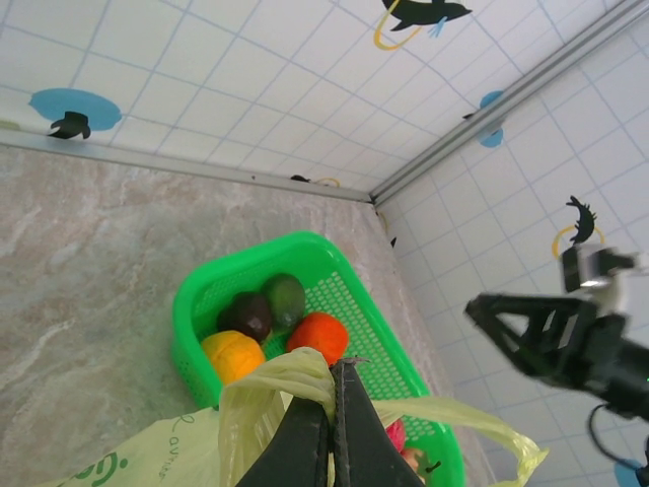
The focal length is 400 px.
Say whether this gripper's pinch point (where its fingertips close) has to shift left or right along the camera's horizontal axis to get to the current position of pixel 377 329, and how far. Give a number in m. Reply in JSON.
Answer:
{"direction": "right", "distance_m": 0.070}

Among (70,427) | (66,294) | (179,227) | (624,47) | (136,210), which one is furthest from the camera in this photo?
(624,47)

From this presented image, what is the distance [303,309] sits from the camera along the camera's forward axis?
505mm

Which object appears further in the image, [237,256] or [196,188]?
[196,188]

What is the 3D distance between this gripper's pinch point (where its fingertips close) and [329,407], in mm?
23

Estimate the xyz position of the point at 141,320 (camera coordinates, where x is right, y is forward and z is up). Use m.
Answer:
(-0.189, 0.412, -0.078)

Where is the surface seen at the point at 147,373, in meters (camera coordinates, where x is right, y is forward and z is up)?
(-0.174, 0.390, -0.127)

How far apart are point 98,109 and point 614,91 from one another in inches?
30.39

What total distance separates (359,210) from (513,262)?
1.031 ft

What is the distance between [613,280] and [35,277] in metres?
0.512

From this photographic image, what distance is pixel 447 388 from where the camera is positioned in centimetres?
73.1

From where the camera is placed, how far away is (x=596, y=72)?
66.5cm

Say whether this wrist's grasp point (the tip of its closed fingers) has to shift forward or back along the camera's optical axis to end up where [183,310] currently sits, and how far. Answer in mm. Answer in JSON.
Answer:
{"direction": "forward", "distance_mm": 246}

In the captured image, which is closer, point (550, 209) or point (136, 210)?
point (136, 210)

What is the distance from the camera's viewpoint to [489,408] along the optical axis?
778 mm

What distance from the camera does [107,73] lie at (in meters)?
0.422

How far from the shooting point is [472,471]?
0.662 m

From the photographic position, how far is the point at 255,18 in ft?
1.402

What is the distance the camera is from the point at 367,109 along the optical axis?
64.4 centimetres

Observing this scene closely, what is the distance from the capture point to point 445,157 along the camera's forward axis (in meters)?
0.835

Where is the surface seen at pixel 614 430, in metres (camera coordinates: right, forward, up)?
(0.478, 0.646, -0.304)

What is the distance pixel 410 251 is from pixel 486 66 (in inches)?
15.83

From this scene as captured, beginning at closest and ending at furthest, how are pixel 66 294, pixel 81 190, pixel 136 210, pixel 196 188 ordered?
1. pixel 66 294
2. pixel 81 190
3. pixel 136 210
4. pixel 196 188

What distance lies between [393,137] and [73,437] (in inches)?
25.96

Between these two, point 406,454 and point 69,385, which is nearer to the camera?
point 69,385

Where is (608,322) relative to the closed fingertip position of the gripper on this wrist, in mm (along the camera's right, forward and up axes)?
(214, 201, -25)

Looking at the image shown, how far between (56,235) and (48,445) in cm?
19.4
